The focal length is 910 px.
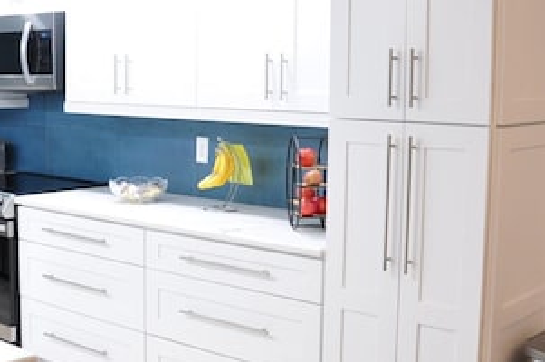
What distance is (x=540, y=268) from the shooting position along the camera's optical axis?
3329mm

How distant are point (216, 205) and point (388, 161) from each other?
129 cm

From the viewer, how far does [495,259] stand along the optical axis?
118 inches

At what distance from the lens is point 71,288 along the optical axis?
4139 millimetres

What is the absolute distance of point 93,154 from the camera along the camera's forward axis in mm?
4952

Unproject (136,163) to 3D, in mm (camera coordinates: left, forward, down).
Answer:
(710, 4734, -90)

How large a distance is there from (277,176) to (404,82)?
1232mm

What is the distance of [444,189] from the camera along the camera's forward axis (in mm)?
3002

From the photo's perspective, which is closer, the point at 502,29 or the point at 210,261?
the point at 502,29

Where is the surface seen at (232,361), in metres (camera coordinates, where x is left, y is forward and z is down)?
(0.16, 3.58, 0.71)

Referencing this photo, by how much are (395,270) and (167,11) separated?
5.32 feet

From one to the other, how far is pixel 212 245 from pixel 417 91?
3.47 feet

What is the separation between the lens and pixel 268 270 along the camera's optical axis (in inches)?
135

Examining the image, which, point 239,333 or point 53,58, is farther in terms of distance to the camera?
point 53,58

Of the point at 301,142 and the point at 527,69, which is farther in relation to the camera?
the point at 301,142

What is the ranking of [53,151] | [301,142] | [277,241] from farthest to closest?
[53,151] → [301,142] → [277,241]

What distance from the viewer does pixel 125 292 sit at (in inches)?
154

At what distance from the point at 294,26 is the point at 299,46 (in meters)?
0.08

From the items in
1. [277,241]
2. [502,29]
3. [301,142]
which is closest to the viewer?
[502,29]

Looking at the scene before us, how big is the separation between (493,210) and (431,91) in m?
0.43

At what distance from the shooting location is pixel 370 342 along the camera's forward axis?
3211mm

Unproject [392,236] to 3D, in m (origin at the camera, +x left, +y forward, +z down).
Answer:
(-0.40, 3.12, 0.19)

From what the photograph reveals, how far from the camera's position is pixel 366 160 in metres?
3.15
